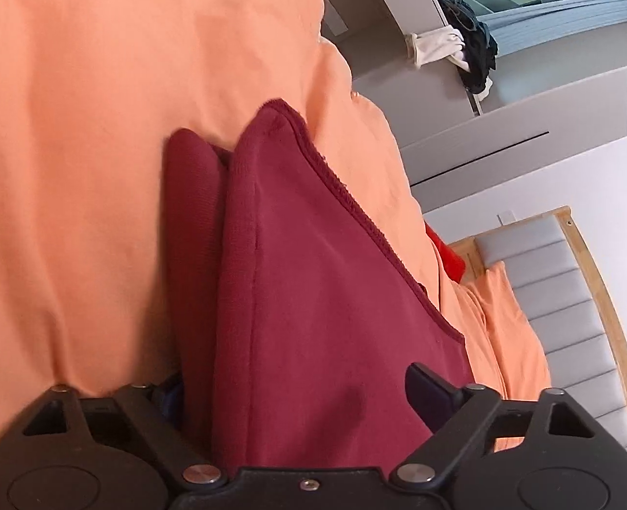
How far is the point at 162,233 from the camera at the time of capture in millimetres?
125

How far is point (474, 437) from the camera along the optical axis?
70mm

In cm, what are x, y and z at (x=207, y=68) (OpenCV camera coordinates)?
(-5.7, -10.3, 17.5)

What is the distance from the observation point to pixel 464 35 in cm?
127.3

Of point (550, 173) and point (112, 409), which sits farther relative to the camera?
point (550, 173)

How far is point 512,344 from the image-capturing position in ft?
2.532

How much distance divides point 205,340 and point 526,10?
8.027ft

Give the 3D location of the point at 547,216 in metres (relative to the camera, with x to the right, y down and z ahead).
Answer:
(1.117, -0.201, 1.477)

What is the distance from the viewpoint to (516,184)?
192.2 cm

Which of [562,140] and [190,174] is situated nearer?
[190,174]

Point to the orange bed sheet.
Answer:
(37, 164)

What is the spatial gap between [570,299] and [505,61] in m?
1.430

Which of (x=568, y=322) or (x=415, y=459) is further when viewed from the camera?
(x=568, y=322)

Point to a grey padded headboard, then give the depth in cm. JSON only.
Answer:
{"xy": [573, 334], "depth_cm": 117.3}

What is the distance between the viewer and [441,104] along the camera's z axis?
1523 mm

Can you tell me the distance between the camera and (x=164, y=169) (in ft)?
0.432

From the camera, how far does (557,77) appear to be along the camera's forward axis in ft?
4.853

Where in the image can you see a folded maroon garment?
(319,286)

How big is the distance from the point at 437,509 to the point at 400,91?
5.474 feet

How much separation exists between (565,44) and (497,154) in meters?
0.965
